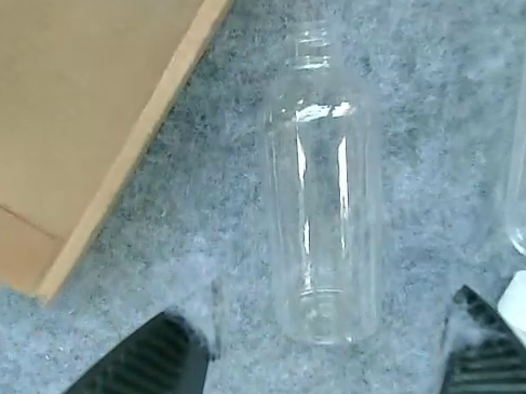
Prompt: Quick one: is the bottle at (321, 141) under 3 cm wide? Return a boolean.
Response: False

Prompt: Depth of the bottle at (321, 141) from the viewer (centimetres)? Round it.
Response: 19 cm.

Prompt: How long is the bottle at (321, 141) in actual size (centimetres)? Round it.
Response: 13 cm.

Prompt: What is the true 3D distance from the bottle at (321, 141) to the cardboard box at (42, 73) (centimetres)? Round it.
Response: 11 cm.

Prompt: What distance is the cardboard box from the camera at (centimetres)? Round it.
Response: 19 cm.

